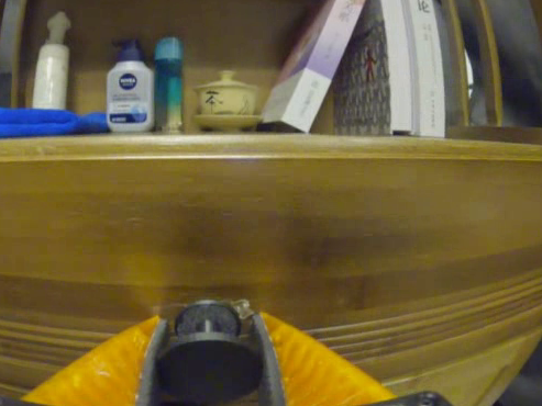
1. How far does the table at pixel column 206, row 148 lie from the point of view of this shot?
0.126 metres
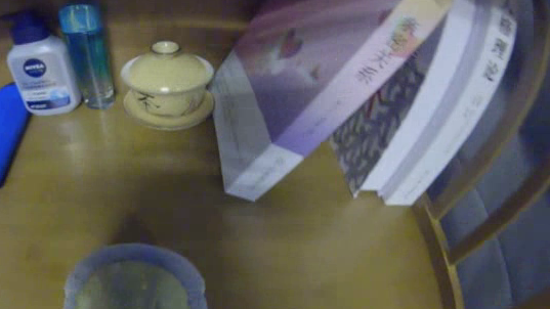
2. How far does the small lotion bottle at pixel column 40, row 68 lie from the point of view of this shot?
0.235 metres
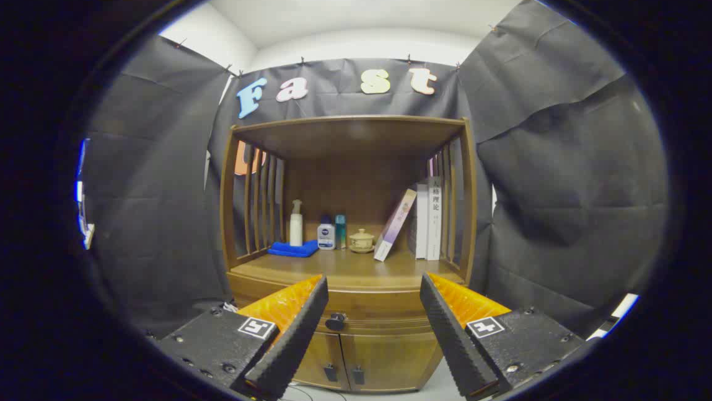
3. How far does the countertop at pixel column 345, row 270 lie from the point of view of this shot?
0.457 metres
